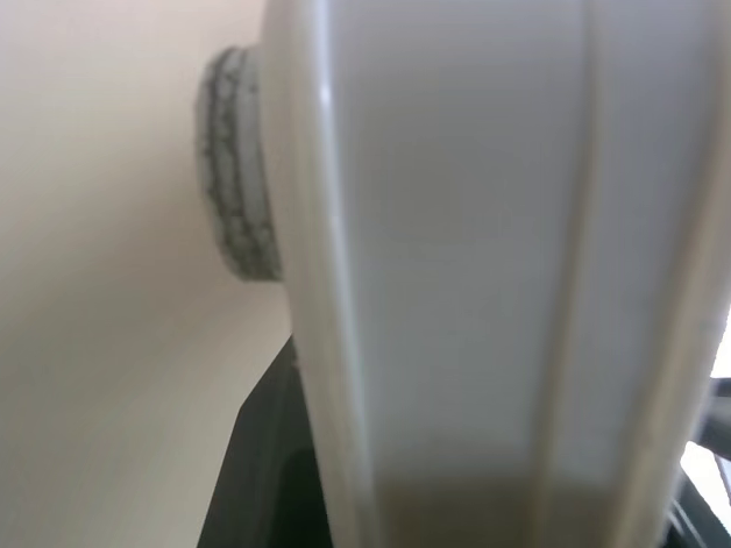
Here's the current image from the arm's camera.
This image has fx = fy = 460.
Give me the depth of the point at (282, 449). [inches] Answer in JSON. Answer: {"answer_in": 2.3}
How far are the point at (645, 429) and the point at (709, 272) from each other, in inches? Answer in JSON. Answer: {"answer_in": 0.7}
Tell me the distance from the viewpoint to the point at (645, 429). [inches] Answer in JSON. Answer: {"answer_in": 2.0}
